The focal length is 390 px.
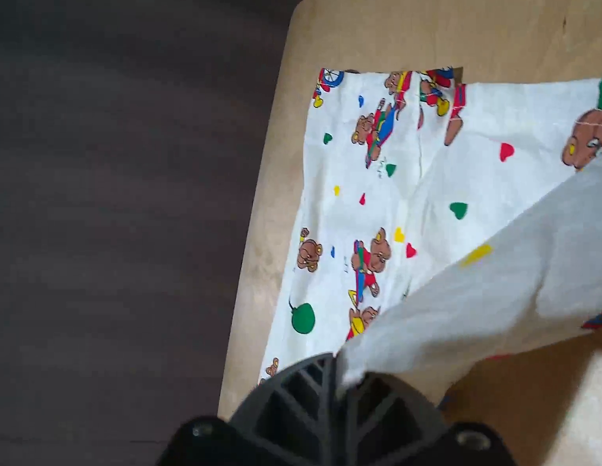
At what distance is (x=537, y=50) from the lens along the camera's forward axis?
0.525ft

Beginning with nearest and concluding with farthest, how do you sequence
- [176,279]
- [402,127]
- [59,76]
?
[402,127] < [59,76] < [176,279]

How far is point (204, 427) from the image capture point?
0.075 metres

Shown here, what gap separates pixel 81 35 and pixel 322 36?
2.335ft

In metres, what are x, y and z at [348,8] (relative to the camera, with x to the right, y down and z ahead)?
(0.042, -0.210, 0.345)

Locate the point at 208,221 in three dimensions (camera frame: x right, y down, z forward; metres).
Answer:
(-0.246, -0.031, 1.031)

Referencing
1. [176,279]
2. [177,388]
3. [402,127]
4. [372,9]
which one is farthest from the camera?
[177,388]

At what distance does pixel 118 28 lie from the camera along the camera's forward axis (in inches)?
33.27

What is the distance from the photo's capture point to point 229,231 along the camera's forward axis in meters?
1.059

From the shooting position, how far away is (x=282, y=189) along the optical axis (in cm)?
44.0

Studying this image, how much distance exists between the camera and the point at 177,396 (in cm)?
111.8

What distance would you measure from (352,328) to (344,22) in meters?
0.276

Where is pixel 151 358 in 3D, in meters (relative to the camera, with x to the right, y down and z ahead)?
(-0.421, 0.348, 1.060)

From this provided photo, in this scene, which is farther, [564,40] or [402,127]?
[402,127]

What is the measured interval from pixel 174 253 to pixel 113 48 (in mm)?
510

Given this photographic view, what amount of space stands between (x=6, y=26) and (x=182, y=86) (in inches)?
16.38

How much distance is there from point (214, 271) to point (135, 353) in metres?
0.312

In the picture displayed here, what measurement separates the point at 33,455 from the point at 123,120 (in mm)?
987

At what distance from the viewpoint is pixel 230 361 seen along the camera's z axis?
552 millimetres

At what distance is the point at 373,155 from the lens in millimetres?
273

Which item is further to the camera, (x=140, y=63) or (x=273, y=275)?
(x=140, y=63)

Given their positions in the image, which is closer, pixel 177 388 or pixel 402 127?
pixel 402 127

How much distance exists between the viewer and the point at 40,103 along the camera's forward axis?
0.824m
